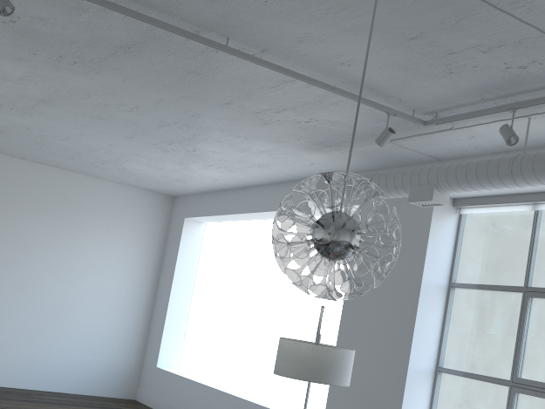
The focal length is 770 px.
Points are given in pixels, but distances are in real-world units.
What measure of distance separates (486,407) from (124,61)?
36.9ft

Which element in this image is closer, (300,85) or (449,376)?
(300,85)

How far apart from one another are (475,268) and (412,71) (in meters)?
11.1

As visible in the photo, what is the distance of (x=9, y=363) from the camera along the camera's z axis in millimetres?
11137

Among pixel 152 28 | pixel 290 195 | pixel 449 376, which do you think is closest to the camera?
pixel 290 195

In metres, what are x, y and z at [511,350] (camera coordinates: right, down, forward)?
(4.82, 2.93, 15.19)

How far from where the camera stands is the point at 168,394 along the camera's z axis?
11.0m

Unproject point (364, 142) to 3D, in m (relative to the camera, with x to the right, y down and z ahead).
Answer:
(0.81, -0.54, 6.80)

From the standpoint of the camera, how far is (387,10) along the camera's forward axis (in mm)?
4034

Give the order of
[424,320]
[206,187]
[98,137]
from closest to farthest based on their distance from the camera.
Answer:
[424,320] < [98,137] < [206,187]

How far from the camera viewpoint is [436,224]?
6888 millimetres

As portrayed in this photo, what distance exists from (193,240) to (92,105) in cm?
488

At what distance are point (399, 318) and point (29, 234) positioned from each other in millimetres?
6454

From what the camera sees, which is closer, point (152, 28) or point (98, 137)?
point (152, 28)

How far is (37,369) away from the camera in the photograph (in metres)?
11.3

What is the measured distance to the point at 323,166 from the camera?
8.08 m

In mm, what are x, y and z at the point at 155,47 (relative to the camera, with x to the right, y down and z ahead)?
(-780, -1051, 5350)

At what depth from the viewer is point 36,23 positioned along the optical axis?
17.6 ft

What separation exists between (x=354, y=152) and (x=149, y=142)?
2.48 metres

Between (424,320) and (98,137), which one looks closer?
(424,320)

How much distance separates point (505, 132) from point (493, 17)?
115cm

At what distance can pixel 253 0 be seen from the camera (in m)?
4.26

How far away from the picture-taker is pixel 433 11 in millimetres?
3944
